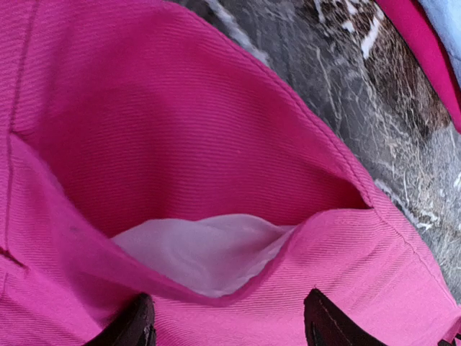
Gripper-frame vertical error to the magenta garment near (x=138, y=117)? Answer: Up by 0.071m
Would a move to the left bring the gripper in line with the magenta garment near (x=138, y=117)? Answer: Yes
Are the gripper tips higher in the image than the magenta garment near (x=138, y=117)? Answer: No
